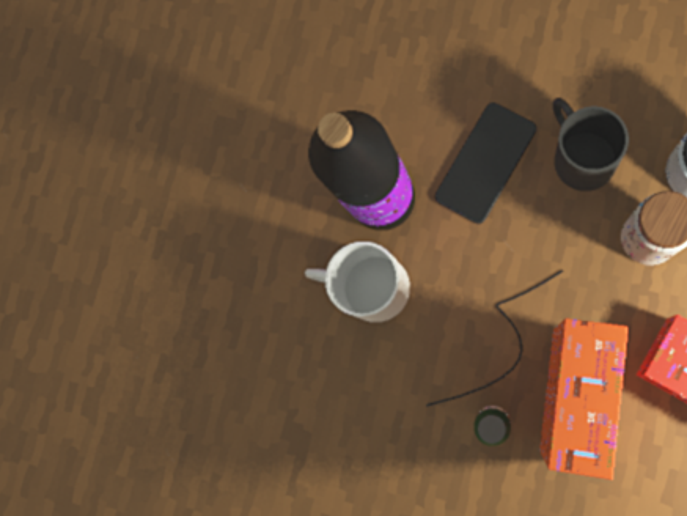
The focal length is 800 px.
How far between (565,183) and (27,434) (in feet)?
2.59

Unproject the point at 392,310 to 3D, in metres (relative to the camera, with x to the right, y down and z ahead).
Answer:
(0.060, 0.065, 0.987)

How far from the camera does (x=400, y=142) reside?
3.512ft

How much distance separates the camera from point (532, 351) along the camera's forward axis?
1.00 meters

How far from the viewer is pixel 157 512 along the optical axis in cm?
106.4

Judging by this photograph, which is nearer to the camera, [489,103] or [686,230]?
[686,230]

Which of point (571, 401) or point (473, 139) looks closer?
point (571, 401)

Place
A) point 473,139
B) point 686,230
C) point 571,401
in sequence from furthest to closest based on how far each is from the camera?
point 473,139 → point 686,230 → point 571,401

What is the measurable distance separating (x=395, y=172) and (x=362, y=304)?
23.1cm

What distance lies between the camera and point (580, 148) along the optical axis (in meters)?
1.02

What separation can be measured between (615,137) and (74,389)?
2.567 ft

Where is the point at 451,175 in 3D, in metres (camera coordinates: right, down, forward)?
(0.142, -0.108, 1.042)

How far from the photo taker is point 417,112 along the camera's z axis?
107.2 cm

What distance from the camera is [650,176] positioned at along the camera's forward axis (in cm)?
99.8

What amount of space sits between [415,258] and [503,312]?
0.13 metres

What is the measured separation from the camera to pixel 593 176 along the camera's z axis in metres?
0.94

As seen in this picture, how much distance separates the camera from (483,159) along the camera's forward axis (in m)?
1.04
